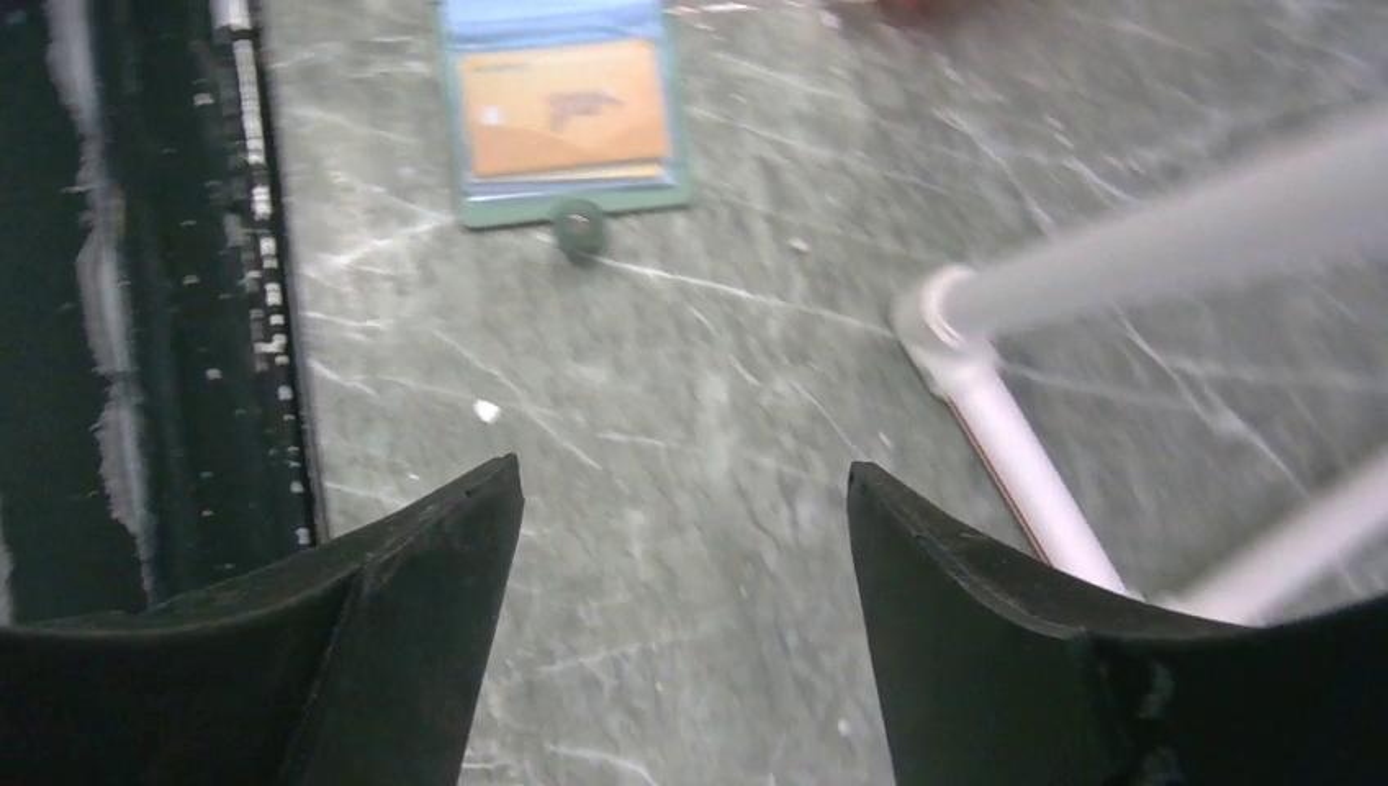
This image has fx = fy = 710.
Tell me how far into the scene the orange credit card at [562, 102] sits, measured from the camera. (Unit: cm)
About 31.2 centimetres.
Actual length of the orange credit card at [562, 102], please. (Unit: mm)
Estimated 88 millimetres.
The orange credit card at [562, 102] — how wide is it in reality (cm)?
I'd say 5.5 centimetres.
